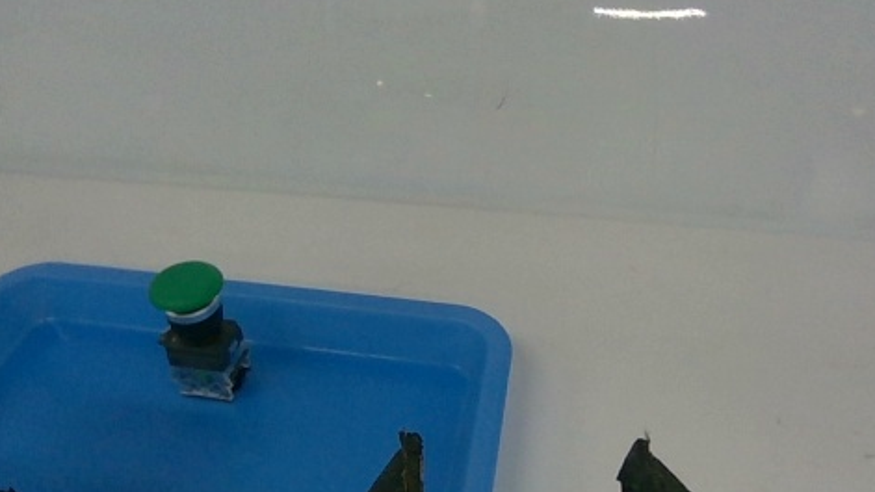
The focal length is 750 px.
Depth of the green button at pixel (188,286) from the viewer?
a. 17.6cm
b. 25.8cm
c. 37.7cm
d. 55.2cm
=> c. 37.7cm
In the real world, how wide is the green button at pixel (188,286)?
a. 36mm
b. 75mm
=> a. 36mm
